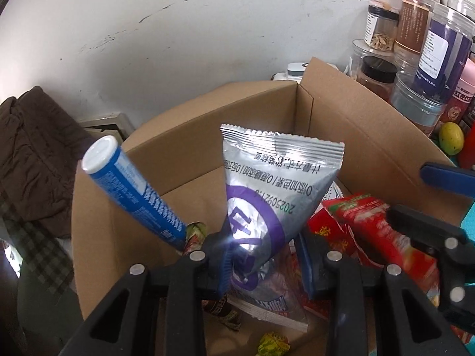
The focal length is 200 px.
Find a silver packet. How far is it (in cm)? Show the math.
Location: (278, 175)
Endpoints: (262, 265), (283, 133)
Size in pixels = sqrt((283 - 262)^2 + (265 - 133)^2) = 134 px
Actual size: about 6.2 cm
Distance = focal length * actual size / size in pixels = 200 * 6.2 / 134 = 9.3 cm
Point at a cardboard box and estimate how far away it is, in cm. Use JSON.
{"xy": [177, 150], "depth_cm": 20.7}
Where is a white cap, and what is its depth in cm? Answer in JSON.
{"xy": [99, 153], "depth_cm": 8.9}
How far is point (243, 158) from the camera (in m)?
0.096
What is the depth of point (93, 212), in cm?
11.6
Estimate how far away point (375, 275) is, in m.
0.066
